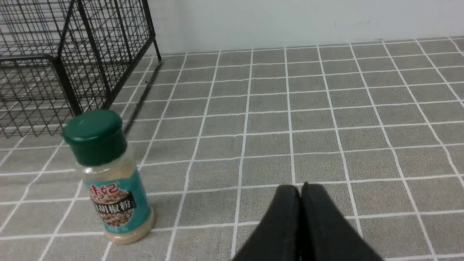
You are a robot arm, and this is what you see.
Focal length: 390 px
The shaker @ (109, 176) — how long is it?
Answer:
About 10.4 centimetres.
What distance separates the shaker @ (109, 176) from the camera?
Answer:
About 26.6 centimetres.
